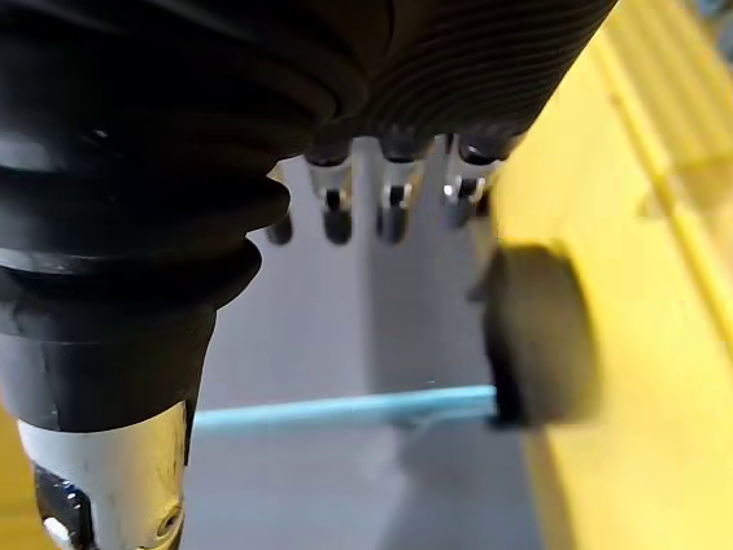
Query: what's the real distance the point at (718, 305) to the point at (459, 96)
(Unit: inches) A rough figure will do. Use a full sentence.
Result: The point at (718, 305) and the point at (459, 96) sit about 6 inches from each other.
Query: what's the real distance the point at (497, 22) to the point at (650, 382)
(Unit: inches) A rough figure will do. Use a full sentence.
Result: The point at (497, 22) and the point at (650, 382) sit about 8 inches from each other.
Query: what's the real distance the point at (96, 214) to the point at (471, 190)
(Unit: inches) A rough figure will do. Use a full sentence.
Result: The point at (96, 214) and the point at (471, 190) sit about 5 inches from each other.
